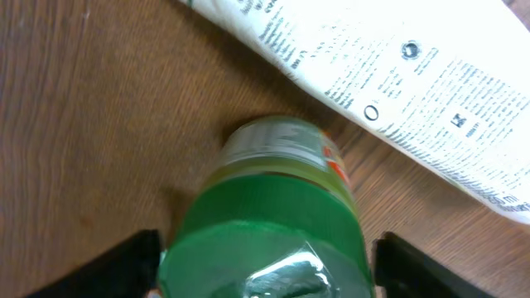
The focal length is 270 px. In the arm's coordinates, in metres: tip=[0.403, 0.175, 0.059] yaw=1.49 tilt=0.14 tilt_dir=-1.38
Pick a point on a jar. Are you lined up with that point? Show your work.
Jar: at (273, 223)
Where the gripper would land: (278, 158)
Gap right in the image ~ 0.005 m
Gap up in the image ~ 0.027 m (as if seen from straight overhead; perspective puts the point's pixel below the landing spot)
Image right, in the arm's axes = (cos(yaw), sin(yaw)) = (cos(1.49), sin(1.49)) = (0.081, 0.997)
Image up, in the arm's axes = (-sin(yaw), cos(yaw)) = (-0.997, 0.081)
Move = gap right * image right + gap up * image up = 0.005 * (0.081, 0.997) + 0.027 * (-0.997, 0.081) = (-0.027, 0.007) m
New position = tip + move = (0.403, 0.175) + (-0.027, 0.007) = (0.376, 0.182) m
Length of the move = sqrt((-0.027)**2 + 0.007**2) = 0.028 m
Lined up (within 0.02 m)? 0.028 >= 0.02, so no
